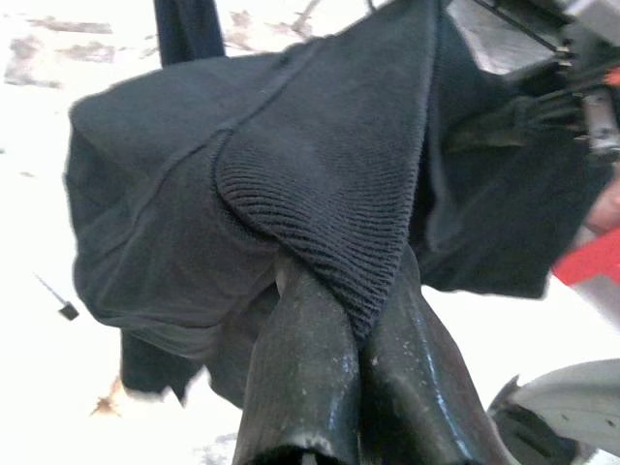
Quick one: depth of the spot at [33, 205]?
Around 899mm.
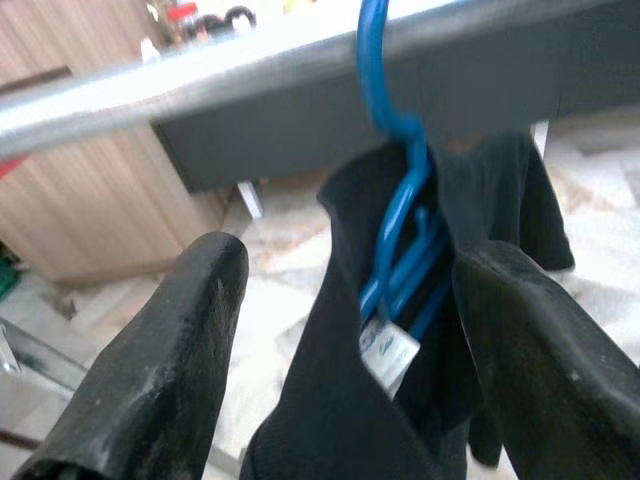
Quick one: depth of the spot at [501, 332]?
Around 78mm.
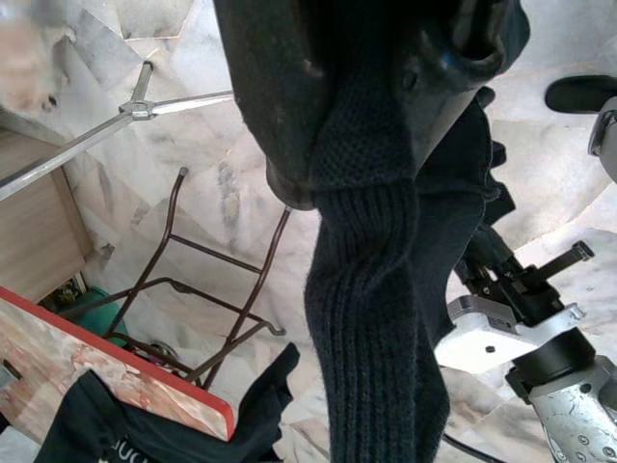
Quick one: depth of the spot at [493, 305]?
Around 255mm.
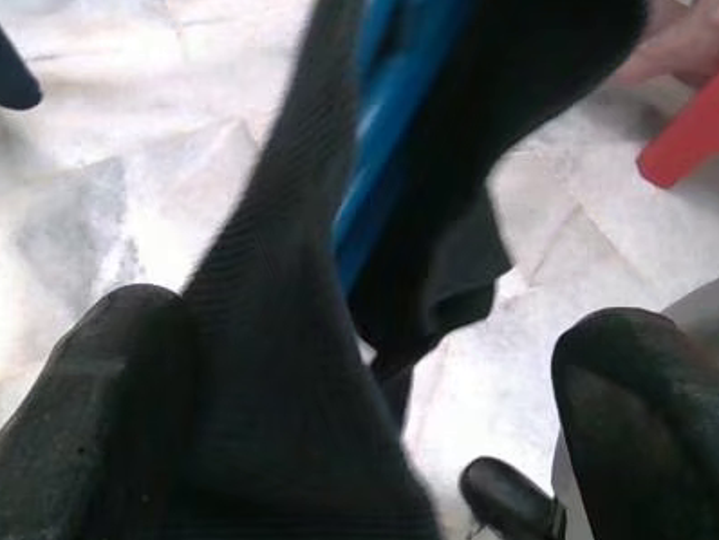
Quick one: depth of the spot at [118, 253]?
Around 877mm.
